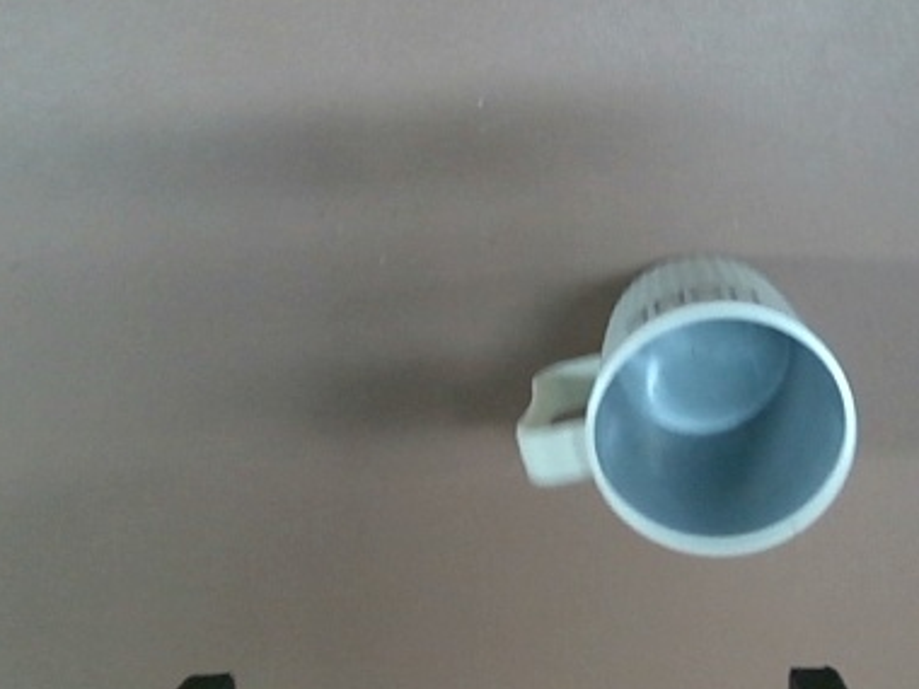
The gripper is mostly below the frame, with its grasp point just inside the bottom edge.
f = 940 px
**Question:** fingers -> the cup near (709, 419): lateral, vertical, depth? Roughly is fine. Reply in plain English.
**Answer:** The gripper-frame move from the fingertips to the cup near (709, 419) is 3 inches to the right, 0 inches up and 9 inches forward.

